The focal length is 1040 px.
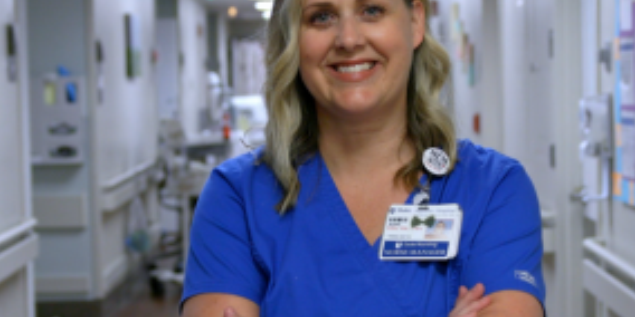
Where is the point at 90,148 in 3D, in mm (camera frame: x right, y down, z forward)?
(-1520, -68, 7045)

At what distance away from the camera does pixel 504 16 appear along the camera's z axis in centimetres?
605

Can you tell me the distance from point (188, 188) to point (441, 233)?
266 inches

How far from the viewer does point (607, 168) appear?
3826 mm

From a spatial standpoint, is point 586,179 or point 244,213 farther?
point 586,179

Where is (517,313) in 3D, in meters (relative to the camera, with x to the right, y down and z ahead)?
(0.28, 0.22, 1.43)

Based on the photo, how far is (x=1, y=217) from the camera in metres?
4.88

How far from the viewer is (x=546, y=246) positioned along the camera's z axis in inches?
199

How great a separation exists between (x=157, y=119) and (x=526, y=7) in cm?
524

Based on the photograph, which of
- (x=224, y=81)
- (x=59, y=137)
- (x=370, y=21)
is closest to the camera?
(x=370, y=21)

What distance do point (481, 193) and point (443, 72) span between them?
24cm

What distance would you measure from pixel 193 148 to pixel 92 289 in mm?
3226

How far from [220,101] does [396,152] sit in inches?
546

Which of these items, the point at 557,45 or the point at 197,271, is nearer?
the point at 197,271

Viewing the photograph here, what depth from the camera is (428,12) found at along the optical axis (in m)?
1.65

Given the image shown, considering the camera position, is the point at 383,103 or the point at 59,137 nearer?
the point at 383,103

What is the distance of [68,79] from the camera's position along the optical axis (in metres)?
6.91

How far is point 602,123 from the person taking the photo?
377 centimetres

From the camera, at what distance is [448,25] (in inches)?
344

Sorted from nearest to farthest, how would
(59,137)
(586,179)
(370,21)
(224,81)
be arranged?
(370,21) < (586,179) < (59,137) < (224,81)

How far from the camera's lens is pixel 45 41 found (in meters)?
7.00

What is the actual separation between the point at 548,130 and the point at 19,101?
8.60 ft

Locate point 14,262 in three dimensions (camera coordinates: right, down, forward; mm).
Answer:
(-1388, 477, 4835)
